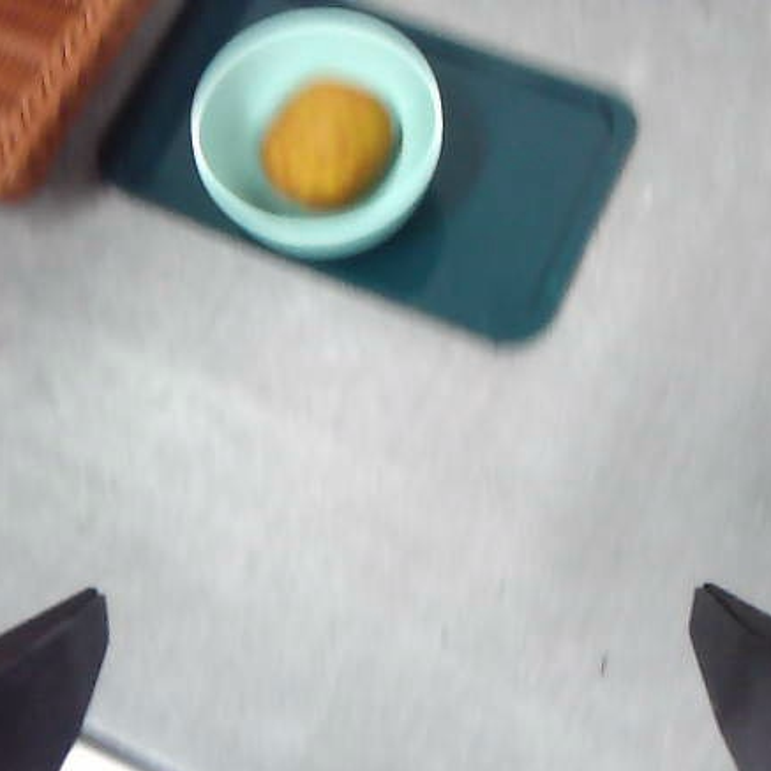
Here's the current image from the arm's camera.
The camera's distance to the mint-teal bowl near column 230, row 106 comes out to 15.6 in.
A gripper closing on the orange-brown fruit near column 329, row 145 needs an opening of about 2.3 in.
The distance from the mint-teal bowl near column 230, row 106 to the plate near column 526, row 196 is 6.3 in.
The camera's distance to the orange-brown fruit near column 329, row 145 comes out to 15.2 in.
